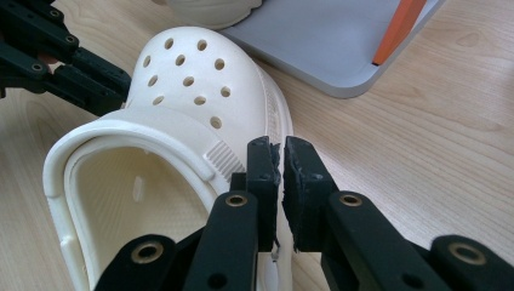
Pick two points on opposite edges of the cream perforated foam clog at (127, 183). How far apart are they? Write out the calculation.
True size ≈ 14.8 cm
Opposite edges: (62, 252), (249, 57)
Size in the image = √((249 − 62)² + (252 − 57)²) = 270 px
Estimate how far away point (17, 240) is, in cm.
22.0
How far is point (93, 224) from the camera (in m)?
0.123
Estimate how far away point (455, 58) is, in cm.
18.7
